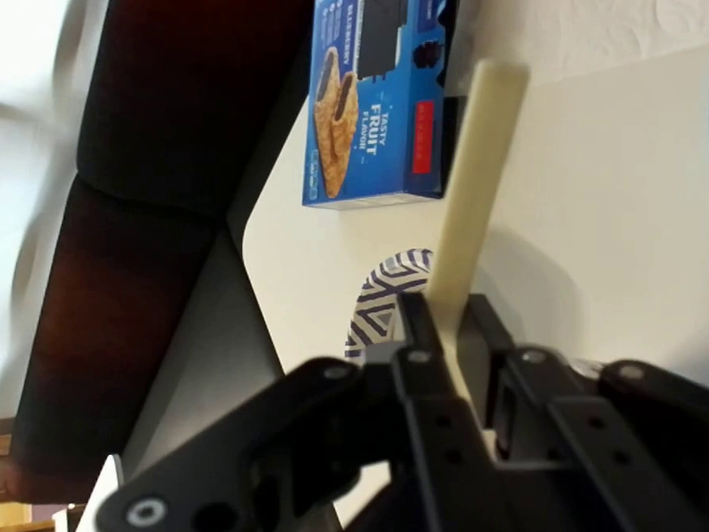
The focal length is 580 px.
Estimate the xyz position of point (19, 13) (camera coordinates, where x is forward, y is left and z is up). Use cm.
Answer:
(102.5, 59.6, 44.8)

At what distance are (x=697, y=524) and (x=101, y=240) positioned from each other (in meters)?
1.396

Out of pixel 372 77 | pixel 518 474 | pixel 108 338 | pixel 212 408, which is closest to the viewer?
pixel 518 474

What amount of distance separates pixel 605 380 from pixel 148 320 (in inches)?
60.87

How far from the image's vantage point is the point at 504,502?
0.255 ft

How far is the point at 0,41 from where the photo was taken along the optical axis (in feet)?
3.430

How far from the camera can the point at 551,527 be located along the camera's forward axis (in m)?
0.084

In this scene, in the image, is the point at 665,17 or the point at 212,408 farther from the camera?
the point at 212,408

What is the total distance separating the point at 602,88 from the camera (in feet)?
1.136

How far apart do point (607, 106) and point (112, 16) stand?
922 mm

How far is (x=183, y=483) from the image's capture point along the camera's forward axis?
0.088 meters

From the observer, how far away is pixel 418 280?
440 millimetres

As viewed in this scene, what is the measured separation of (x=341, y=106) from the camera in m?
0.488

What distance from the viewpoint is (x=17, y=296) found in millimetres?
1452

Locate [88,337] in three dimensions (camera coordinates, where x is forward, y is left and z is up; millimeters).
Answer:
(1528, 709, -190)

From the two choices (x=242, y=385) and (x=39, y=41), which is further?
(x=242, y=385)

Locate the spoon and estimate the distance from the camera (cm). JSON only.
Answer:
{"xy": [473, 195], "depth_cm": 14.5}

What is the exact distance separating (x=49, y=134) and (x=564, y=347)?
3.848ft
